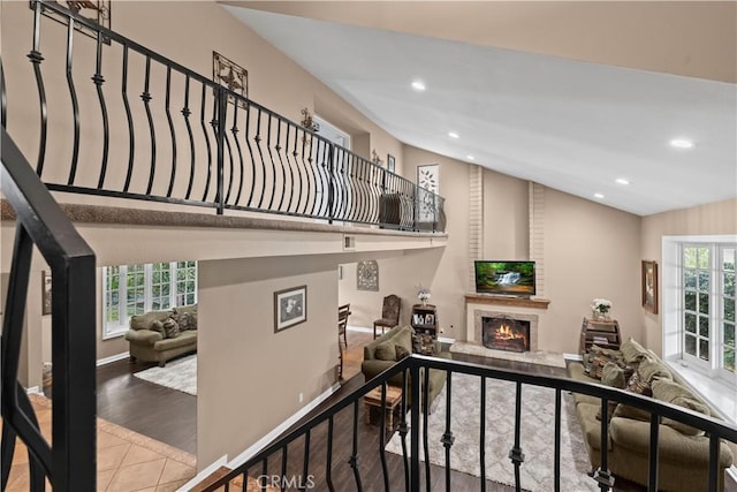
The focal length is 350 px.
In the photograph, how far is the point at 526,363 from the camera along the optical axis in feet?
23.6

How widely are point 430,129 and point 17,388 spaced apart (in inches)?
229

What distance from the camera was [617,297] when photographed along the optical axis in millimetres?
7180

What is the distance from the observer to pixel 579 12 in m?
1.90

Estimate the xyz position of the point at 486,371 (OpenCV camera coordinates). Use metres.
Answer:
(0.42, 0.44, 1.22)

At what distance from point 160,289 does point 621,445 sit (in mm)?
8500

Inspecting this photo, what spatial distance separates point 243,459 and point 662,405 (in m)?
4.08

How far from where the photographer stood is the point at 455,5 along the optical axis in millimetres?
2326

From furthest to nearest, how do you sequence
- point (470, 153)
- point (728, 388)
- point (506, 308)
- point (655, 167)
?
1. point (506, 308)
2. point (470, 153)
3. point (728, 388)
4. point (655, 167)

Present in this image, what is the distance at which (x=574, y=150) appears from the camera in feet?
12.2

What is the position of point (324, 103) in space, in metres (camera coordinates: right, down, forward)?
(-0.73, -2.36, 5.75)

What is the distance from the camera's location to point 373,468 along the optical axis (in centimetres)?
389

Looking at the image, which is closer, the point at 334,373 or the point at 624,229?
the point at 334,373

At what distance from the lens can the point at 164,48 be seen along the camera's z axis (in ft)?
9.98

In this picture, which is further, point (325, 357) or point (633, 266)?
point (633, 266)

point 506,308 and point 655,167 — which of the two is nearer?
point 655,167

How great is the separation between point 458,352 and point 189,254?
690 centimetres

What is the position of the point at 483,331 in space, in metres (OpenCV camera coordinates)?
(2.66, 1.98, 8.07)

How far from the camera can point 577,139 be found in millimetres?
3295

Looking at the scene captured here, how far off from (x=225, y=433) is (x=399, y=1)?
426 cm

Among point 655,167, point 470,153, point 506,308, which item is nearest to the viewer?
point 655,167

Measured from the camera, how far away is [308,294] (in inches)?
198

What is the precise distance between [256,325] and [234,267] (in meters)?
0.79
